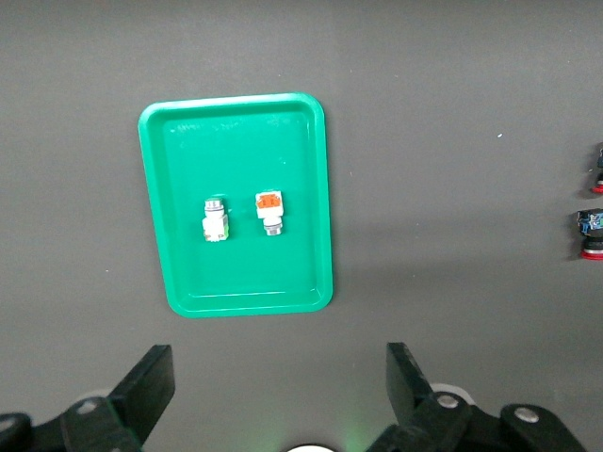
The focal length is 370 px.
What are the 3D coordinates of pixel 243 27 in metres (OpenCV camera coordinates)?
(-0.085, -0.283, 0.507)

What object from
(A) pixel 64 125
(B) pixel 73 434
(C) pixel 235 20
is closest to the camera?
(B) pixel 73 434

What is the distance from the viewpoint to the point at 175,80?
0.525 metres

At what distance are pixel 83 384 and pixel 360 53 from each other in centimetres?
72.9

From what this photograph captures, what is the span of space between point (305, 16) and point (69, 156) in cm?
40.9

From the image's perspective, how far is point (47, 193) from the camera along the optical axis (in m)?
0.568

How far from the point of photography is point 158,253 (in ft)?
1.940

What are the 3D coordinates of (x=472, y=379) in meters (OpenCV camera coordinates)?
(0.299, 0.265, 0.644)

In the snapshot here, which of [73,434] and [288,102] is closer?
[73,434]

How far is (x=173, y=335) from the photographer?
62.8 centimetres

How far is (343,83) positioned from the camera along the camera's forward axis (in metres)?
0.524

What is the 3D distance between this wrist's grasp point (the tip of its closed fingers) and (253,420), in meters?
0.590

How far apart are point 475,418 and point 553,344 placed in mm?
664

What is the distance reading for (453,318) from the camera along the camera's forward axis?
0.615m

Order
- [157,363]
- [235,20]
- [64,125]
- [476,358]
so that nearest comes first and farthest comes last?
[157,363], [235,20], [64,125], [476,358]

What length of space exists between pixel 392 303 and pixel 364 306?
47mm

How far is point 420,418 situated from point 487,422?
0.069 feet

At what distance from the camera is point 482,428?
0.329 feet

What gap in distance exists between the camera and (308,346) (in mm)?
631

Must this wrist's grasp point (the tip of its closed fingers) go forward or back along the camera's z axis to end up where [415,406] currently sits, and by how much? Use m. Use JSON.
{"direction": "back", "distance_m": 0.050}

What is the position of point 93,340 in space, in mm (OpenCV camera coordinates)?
(-368, 193, 632)

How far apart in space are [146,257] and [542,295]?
2.155ft

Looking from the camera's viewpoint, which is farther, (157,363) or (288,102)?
(288,102)

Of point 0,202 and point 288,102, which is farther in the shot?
point 0,202

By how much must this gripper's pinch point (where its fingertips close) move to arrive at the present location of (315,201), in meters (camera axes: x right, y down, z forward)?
(0.027, -0.104, 0.387)

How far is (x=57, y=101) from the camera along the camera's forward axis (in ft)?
1.750

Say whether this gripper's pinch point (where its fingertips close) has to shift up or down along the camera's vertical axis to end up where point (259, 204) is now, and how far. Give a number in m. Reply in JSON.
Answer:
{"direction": "up", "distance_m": 0.099}
